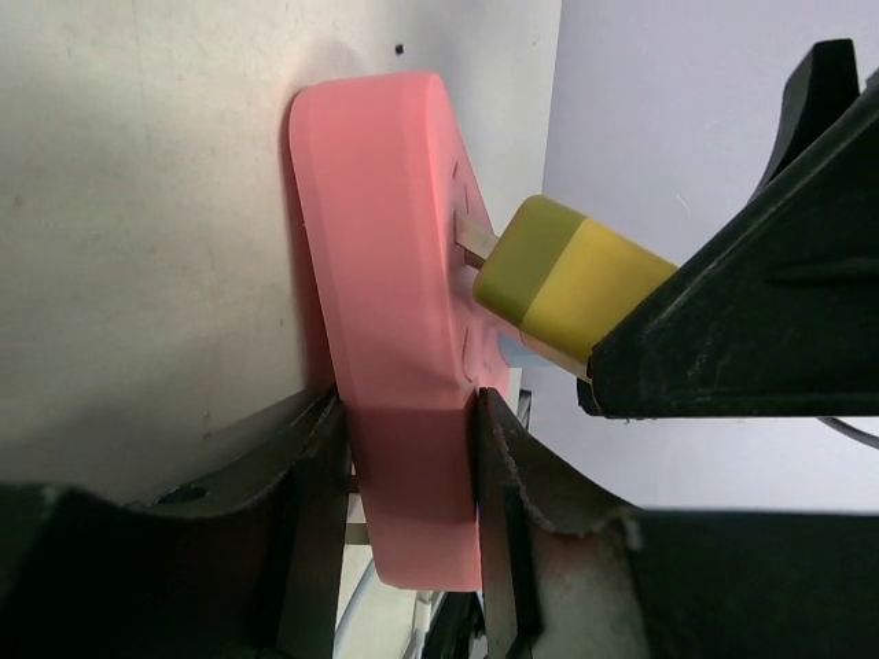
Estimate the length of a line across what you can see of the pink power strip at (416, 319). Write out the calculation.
Real size ≈ 13.0 cm
Opposite edges: (367, 78), (471, 589)
Size in the image = sqrt((471 - 367)^2 + (589 - 78)^2) = 521 px
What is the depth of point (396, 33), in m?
0.156
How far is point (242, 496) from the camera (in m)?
0.074
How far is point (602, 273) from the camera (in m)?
0.105
